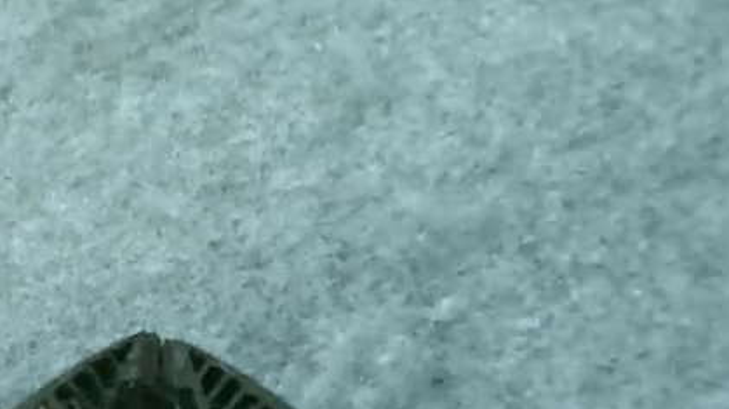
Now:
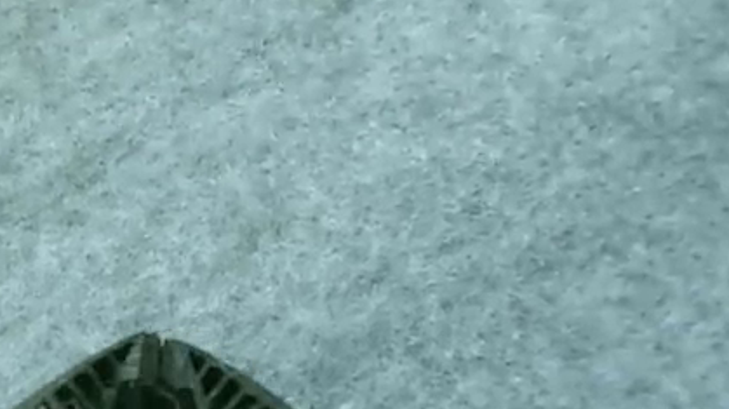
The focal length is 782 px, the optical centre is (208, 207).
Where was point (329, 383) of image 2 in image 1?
[431, 275]
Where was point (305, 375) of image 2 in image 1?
[405, 263]
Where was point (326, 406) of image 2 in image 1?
[425, 298]
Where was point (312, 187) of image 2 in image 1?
[430, 61]
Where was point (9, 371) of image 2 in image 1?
[82, 227]
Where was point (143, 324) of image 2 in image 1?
[230, 192]
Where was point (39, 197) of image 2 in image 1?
[121, 46]
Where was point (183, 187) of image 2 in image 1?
[284, 48]
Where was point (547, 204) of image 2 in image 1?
[697, 105]
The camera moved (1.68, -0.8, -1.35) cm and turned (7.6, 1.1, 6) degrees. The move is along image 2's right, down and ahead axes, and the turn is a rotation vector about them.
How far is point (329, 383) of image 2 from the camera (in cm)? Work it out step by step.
Same point in image 1: (431, 275)
Lens distortion: small
Corrected for the turn = (431, 275) rotated by (-7.6, -1.1, -6) degrees = (430, 357)
Parallax in x = 430 - 329 = 101 px
Pixels from centre = 430 - 208 = 222 px
Depth = (focal length * move right - pixels from centre * move ahead) / parallax = (782 * 1.68 - 222 * (-1.35)) / 101 = (1313.76 - (-299.7)) / 101 = 1613.46 / 101 = 16.0 cm
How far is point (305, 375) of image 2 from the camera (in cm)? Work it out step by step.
Same point in image 1: (405, 263)
Lens distortion: small
Corrected for the turn = (405, 263) rotated by (-7.6, -1.1, -6) degrees = (403, 348)
Parallax in x = 403 - 305 = 98 px
Pixels from centre = 403 - 208 = 195 px
Depth = (focal length * move right - pixels from centre * move ahead) / parallax = (782 * 1.68 - 195 * (-1.35)) / 98 = (1313.76 - (-263.25)) / 98 = 1577.01 / 98 = 16.1 cm
